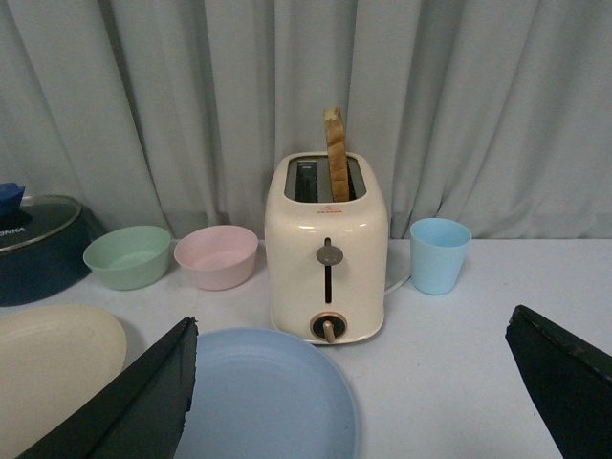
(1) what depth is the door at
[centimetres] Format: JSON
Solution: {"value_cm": null}
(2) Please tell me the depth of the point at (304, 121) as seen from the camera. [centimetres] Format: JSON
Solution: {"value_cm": 51.2}
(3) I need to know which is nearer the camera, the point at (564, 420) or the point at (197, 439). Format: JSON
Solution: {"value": "point at (564, 420)"}
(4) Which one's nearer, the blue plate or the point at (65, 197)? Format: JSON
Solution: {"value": "blue plate"}
